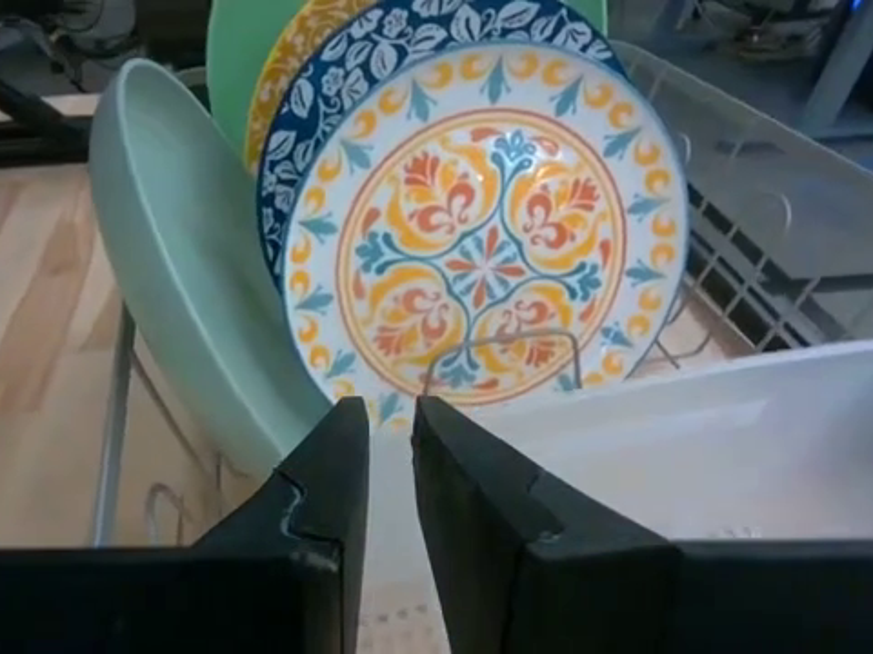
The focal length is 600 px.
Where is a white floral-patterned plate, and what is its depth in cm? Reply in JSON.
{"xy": [479, 231], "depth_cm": 28.5}
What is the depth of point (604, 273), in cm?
29.8
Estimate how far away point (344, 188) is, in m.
0.264
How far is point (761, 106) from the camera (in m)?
2.639
